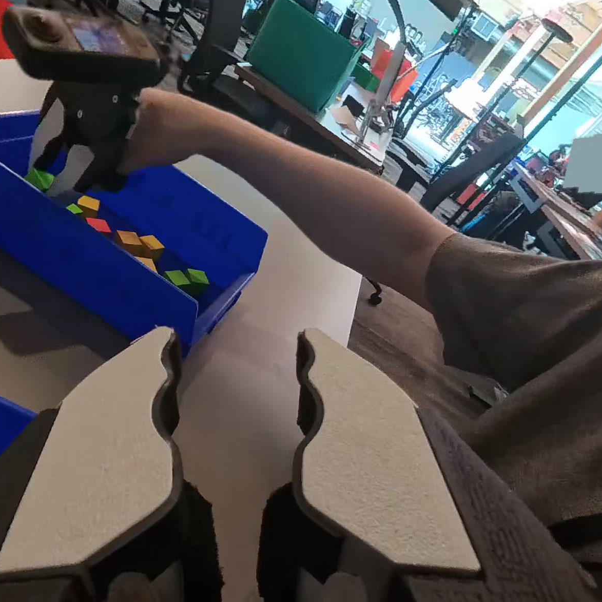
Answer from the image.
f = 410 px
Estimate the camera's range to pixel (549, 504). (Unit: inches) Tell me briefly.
12 in, roughly.
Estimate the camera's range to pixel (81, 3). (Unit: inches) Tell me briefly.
145 in, roughly.
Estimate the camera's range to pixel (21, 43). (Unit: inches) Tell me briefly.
11 in, roughly.
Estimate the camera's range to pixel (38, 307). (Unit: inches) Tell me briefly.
15 in, roughly.
